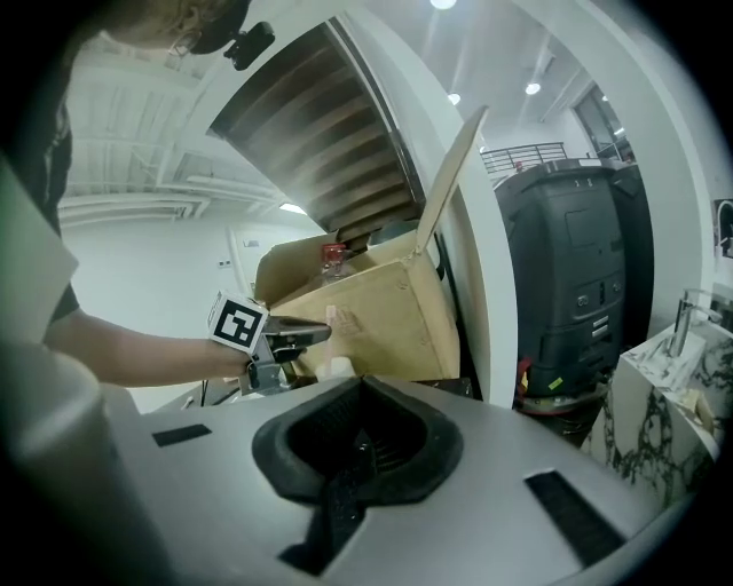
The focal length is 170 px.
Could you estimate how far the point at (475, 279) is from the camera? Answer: about 53.8 centimetres
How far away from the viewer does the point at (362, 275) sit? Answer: about 30.0 centimetres
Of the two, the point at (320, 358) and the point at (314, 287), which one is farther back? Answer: the point at (314, 287)
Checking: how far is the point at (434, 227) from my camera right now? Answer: about 23.0 centimetres
